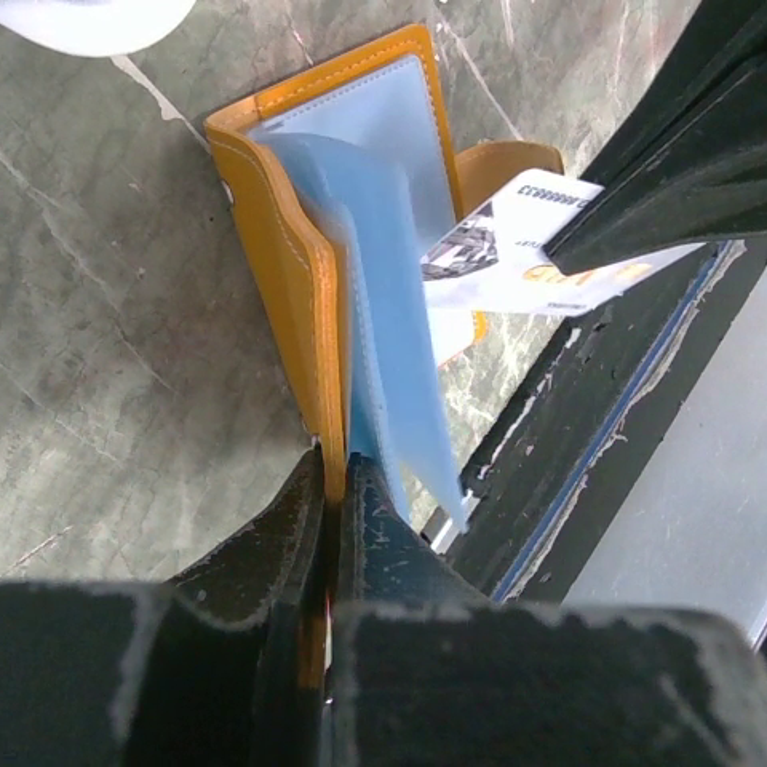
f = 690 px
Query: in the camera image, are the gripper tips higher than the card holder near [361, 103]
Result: No
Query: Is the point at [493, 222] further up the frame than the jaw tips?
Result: Yes
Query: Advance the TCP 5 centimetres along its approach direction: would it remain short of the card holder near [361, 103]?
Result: Yes
